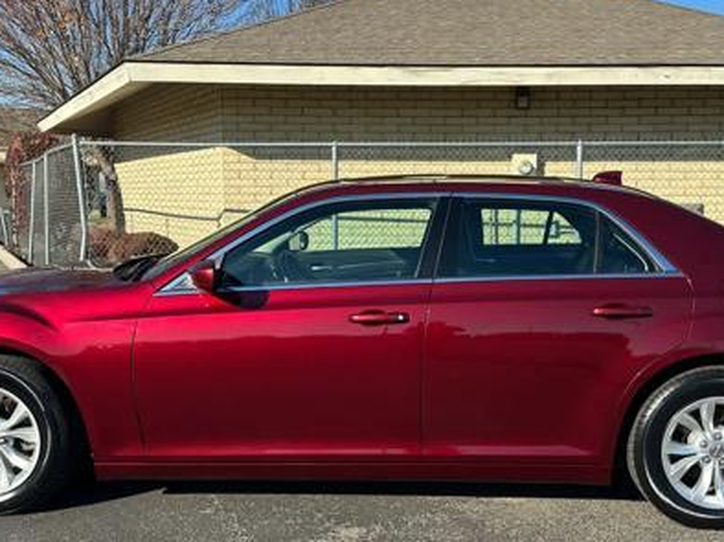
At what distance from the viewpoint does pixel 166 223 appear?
566 inches

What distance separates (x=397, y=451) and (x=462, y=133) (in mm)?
8375

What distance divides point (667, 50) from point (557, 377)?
8.23m

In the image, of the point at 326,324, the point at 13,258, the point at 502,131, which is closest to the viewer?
the point at 326,324

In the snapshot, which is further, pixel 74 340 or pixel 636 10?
pixel 636 10

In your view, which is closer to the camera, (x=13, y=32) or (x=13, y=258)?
(x=13, y=258)

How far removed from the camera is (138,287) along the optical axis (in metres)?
3.88

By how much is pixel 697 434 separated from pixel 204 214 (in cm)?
952

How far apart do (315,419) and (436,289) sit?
78 centimetres

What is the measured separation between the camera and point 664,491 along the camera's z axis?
3636 millimetres

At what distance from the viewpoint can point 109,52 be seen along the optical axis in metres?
21.8

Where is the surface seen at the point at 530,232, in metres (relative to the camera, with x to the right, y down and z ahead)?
(0.80, -0.18, 3.99)

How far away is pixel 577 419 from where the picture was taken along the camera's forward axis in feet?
12.0

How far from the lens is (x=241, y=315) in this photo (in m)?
3.74

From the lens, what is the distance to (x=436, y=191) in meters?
3.98

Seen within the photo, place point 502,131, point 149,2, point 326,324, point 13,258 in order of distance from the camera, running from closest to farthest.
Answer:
1. point 326,324
2. point 502,131
3. point 13,258
4. point 149,2

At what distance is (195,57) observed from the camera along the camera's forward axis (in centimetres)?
1075

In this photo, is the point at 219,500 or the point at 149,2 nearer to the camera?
the point at 219,500

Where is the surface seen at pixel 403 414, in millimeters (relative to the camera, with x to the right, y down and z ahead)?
(182, 626, 3681)

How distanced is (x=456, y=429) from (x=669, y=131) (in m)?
8.70

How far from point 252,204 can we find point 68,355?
8.03m

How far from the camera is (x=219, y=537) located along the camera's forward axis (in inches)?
144

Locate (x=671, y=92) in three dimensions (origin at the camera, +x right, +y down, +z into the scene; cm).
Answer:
(410, -236, 1098)
